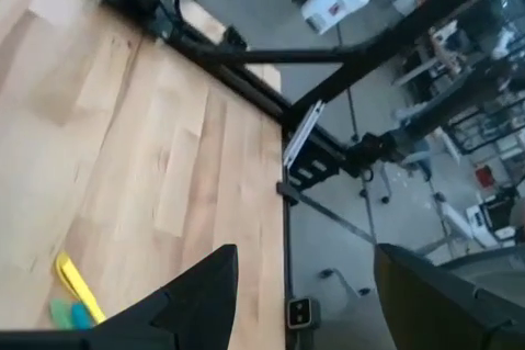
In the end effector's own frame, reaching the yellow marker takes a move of 22 centimetres left, 14 centimetres down and 21 centimetres forward.
